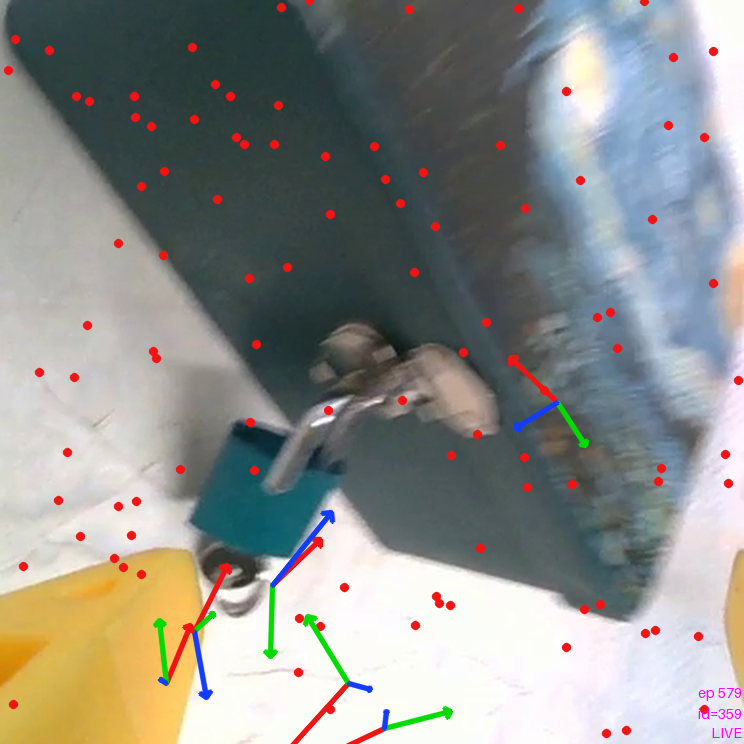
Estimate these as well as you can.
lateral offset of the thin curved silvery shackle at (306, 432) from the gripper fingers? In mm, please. Left by 29 millimetres.
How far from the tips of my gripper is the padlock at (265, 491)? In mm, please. 67 millimetres.
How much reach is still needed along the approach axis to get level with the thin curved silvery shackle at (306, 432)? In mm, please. 47 millimetres.
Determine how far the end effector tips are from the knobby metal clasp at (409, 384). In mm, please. 48 millimetres.
